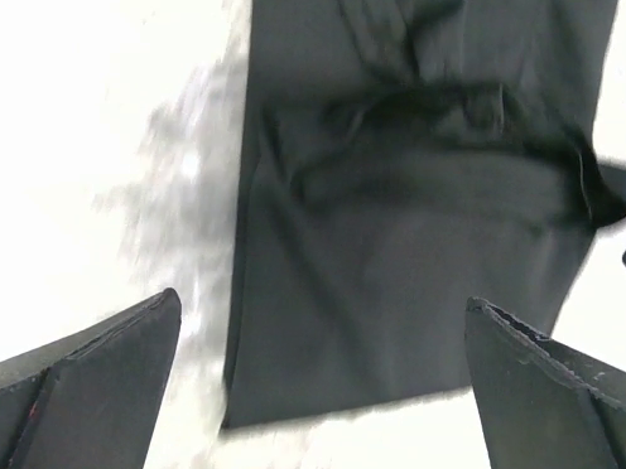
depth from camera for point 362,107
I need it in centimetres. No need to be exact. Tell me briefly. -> Point 362,107 lies at roughly 24 cm from the camera.
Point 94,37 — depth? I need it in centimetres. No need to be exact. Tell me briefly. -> Point 94,37 is at a depth of 19 cm.
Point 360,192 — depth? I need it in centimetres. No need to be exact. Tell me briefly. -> The depth of point 360,192 is 25 cm.
